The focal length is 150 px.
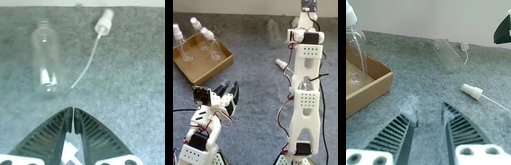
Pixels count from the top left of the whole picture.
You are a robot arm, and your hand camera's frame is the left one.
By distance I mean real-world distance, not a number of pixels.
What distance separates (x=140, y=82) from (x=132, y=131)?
7.2 cm

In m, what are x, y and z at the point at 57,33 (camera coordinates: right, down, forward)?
(-0.042, -0.082, 0.261)

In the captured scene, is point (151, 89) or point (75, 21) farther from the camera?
point (75, 21)

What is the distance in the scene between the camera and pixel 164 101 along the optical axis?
0.225m

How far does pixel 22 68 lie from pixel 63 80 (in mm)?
69

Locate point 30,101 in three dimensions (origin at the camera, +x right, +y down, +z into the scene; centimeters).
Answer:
(-7.8, 2.8, 23.3)

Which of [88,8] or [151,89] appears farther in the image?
[88,8]

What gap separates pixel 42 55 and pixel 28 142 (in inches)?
7.26

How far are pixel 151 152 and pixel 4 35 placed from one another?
0.289 metres

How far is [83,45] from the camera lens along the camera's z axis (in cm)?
25.3

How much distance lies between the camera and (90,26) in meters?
0.262

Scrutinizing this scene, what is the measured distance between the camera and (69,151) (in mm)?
207

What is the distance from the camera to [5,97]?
0.772 feet

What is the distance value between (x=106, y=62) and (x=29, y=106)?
0.443 ft

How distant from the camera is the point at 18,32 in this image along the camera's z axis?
264mm

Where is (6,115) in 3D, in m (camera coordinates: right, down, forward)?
(-0.110, 0.048, 0.228)

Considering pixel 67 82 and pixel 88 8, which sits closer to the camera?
pixel 67 82

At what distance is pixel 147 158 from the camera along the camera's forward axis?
0.676 feet

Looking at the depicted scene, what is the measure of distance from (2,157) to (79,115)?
0.056 m

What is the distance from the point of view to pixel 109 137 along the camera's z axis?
3.71 inches

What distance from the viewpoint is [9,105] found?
232mm
